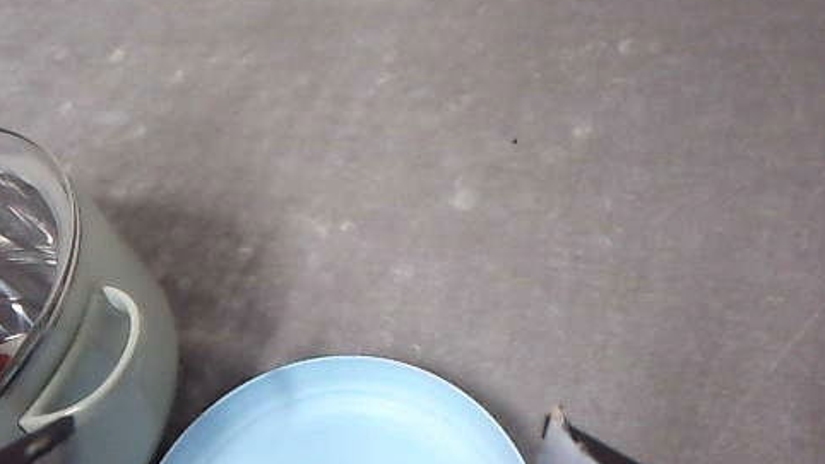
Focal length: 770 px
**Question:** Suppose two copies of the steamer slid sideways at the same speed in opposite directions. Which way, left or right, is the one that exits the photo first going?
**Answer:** Left

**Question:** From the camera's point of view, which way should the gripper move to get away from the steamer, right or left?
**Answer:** Right

